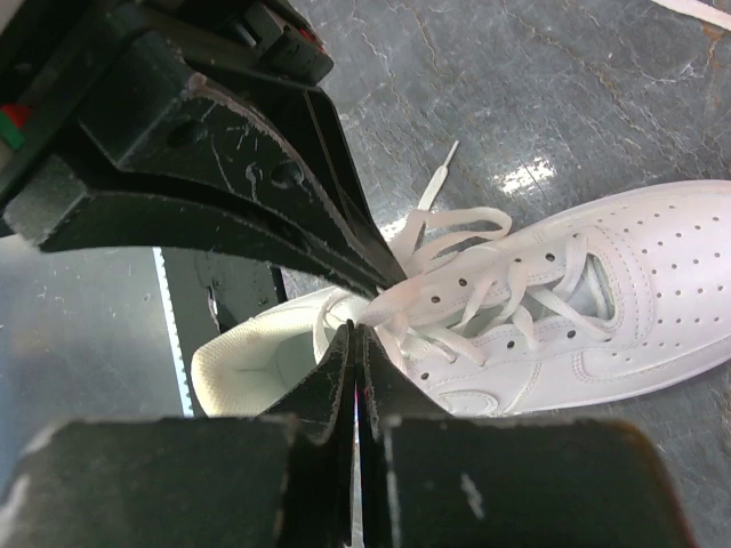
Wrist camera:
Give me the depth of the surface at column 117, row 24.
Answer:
0.072 m.
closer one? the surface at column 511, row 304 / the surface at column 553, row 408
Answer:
The surface at column 511, row 304.
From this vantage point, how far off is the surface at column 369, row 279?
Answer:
0.161 m.
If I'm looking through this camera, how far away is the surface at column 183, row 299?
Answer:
0.393 m.
